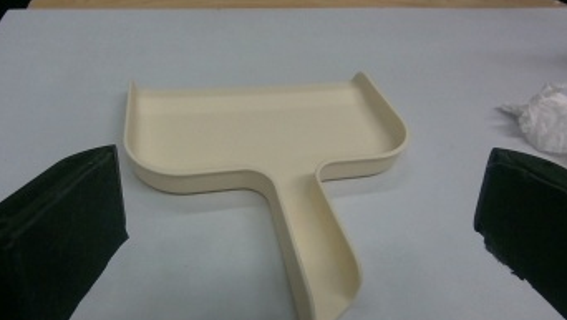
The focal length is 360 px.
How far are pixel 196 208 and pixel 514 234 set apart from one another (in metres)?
0.147

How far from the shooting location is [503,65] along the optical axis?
1.190 feet

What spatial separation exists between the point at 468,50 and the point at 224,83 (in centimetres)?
26.5

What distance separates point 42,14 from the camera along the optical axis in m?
0.324

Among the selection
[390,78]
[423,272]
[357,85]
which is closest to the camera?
[423,272]

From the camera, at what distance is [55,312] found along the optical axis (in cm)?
6.5

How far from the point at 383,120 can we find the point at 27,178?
0.223m

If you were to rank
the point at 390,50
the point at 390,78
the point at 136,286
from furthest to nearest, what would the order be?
the point at 390,50 → the point at 390,78 → the point at 136,286

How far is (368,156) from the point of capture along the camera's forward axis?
0.697ft

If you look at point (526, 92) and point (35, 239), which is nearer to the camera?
point (35, 239)

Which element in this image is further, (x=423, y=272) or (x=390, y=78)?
(x=390, y=78)

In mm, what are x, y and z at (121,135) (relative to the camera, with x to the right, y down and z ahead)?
(-103, -16, 223)

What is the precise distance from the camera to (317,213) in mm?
195

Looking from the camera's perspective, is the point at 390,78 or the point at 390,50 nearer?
the point at 390,78

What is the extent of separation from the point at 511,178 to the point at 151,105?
0.720ft

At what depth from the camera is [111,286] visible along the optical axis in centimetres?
15.6

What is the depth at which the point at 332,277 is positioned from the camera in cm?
17.1

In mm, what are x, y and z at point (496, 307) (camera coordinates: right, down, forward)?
(99, 68, 174)

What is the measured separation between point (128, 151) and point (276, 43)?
0.196 m

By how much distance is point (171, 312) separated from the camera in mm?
152

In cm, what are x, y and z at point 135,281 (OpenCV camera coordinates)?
(-6.6, 5.4, 15.9)

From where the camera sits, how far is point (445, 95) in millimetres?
306
